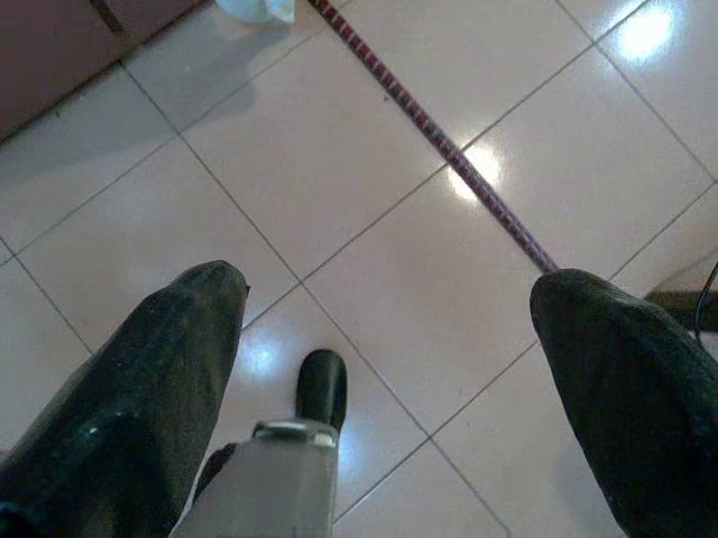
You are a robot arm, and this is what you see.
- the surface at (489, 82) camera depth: 26.7 inches
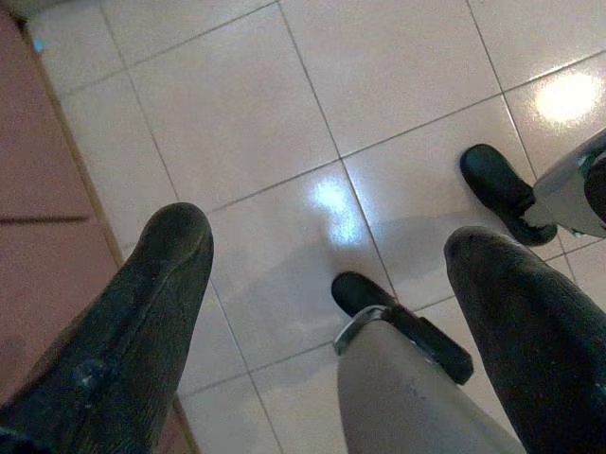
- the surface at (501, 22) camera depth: 23.7 inches
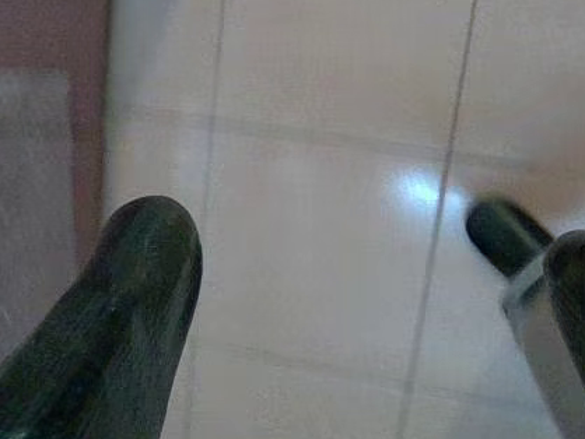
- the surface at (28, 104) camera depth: 21.7 inches
